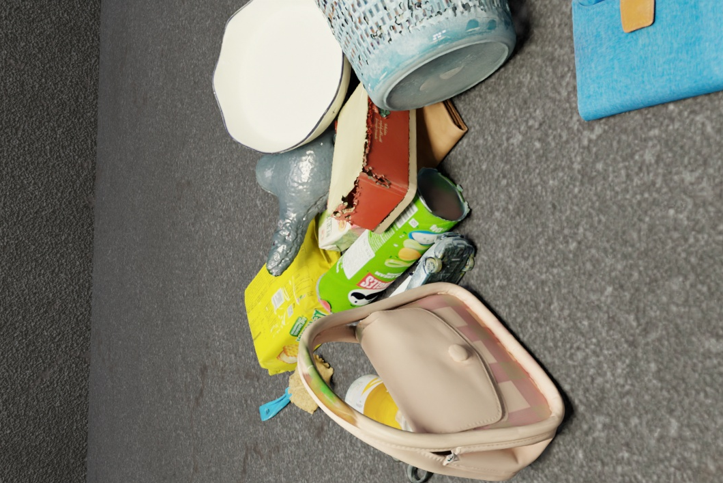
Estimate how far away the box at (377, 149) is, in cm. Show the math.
Edge pixels: (363, 86), (347, 222)
Real span across the view ≈ 14.9 cm
Span in pixels = √((363 − 347)² + (222 − 86)²) = 137 px
Focal length ≈ 630 px
Depth = focal length × real span ÷ span in pixels = 630 × 14.9 ÷ 137 = 68.5 cm
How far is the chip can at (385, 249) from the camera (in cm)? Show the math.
Edge pixels: (452, 181), (330, 312)
Real span across the view ≈ 21.1 cm
Span in pixels = √((452 − 330)² + (312 − 181)²) = 179 px
Depth = focal length × real span ÷ span in pixels = 630 × 21.1 ÷ 179 = 74.3 cm
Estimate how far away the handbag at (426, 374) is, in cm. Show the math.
Edge pixels: (302, 381), (553, 381)
Real span across the view ≈ 22.4 cm
Span in pixels = 553 − 302 = 251 px
Depth = focal length × real span ÷ span in pixels = 630 × 22.4 ÷ 251 = 56.2 cm
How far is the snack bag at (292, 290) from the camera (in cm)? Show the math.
Edge pixels: (332, 251), (261, 367)
Real span across the view ≈ 20.3 cm
Span in pixels = √((332 − 261)² + (367 − 251)²) = 136 px
Depth = focal length × real span ÷ span in pixels = 630 × 20.3 ÷ 136 = 94.0 cm
